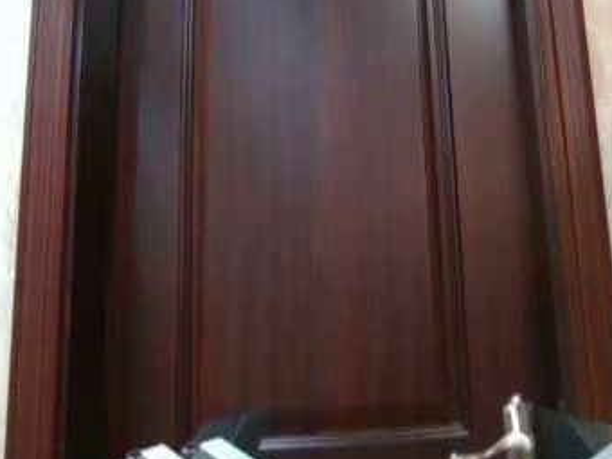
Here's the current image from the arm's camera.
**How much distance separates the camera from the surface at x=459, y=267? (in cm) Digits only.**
87.6

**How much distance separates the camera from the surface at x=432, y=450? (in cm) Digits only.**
83.7

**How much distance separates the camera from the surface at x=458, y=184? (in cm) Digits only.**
89.8

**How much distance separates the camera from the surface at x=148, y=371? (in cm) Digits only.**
94.9

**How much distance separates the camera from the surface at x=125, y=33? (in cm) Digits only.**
106.3

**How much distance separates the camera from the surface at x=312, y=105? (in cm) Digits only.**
97.7

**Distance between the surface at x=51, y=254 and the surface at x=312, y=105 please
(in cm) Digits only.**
42.7

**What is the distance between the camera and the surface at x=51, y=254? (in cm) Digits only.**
88.9

